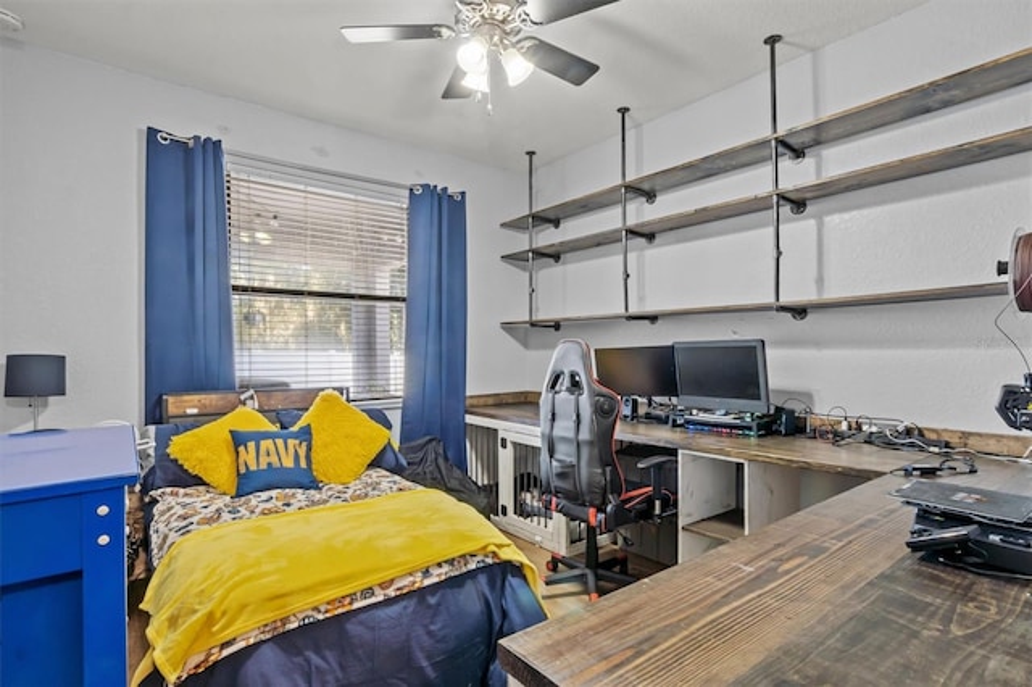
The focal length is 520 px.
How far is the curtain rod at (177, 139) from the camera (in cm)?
275.6
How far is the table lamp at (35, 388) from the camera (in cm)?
223.4
